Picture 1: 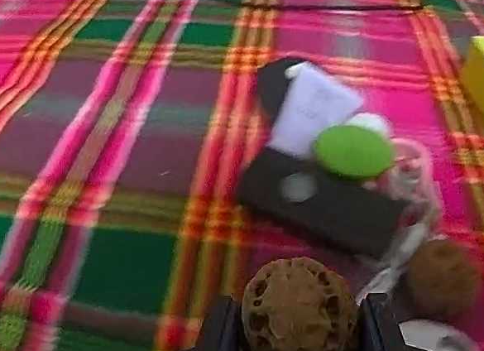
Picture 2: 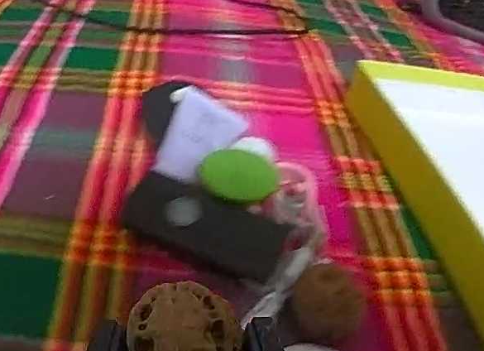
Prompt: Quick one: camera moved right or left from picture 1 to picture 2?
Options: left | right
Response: right

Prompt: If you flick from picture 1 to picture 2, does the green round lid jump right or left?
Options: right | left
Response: left

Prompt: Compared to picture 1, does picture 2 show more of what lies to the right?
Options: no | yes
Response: yes

